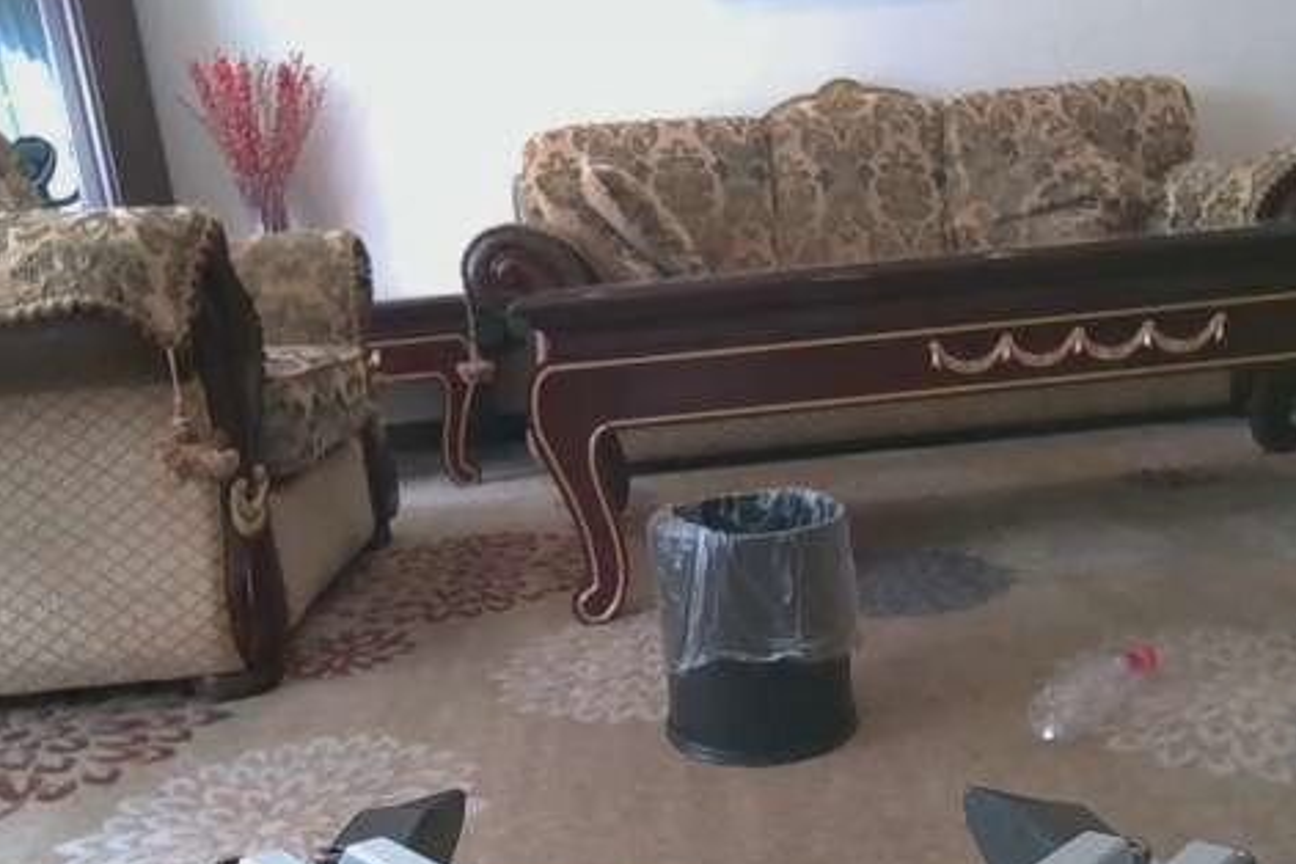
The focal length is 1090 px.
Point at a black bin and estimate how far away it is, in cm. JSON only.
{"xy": [752, 568], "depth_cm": 112.8}
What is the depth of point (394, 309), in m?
2.77
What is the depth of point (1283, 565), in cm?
167.1
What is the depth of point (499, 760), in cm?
126.4
